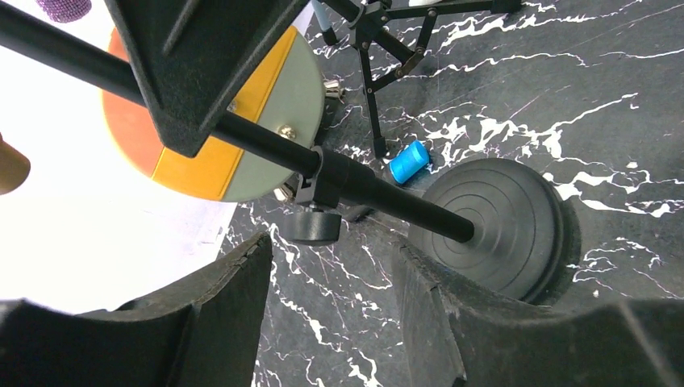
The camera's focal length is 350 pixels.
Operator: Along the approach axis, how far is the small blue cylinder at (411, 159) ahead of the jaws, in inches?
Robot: 5.3 in
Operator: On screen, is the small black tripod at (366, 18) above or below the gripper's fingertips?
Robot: above
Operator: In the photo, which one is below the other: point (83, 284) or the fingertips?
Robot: point (83, 284)
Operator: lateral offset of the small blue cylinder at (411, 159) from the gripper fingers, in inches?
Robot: 2.7 in right
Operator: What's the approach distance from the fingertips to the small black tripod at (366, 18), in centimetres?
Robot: 22.4 cm
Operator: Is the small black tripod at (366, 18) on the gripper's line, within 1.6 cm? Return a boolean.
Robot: false
